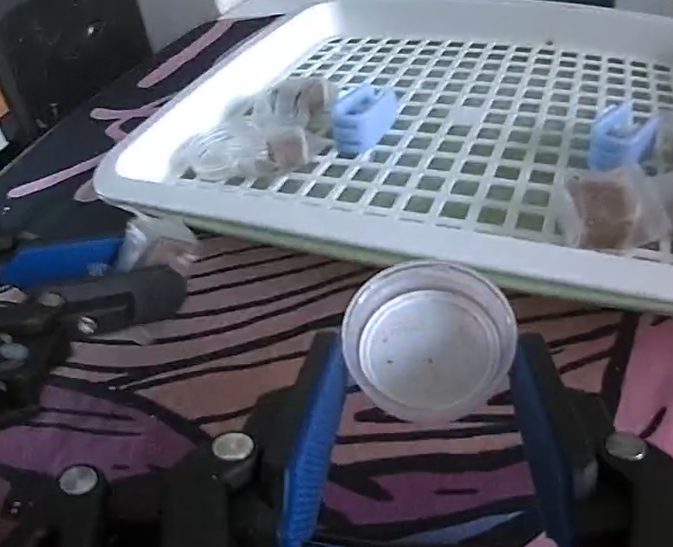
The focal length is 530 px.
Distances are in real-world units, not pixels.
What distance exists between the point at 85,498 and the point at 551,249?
0.454ft

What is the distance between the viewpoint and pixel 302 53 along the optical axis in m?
0.359

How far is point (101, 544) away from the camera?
66mm

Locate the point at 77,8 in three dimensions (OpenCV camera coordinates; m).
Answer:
(-0.284, -0.259, 0.455)

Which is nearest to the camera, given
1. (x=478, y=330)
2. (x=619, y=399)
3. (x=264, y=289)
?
(x=478, y=330)

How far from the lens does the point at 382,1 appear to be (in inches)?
13.98

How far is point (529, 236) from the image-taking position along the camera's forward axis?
0.192 meters

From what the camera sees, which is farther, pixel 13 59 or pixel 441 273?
pixel 13 59

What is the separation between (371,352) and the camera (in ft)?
0.425

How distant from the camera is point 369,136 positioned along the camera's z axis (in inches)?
9.87

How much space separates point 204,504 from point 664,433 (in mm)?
137

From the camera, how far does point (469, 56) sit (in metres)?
0.315

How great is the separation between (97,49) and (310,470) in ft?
1.804

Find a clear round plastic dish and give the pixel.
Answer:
(426, 346)

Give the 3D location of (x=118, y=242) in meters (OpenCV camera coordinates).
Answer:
(-0.079, -0.009, 0.180)

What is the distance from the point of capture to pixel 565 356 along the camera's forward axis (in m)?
0.166

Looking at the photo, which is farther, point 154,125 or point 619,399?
point 154,125

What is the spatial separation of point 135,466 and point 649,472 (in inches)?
6.28
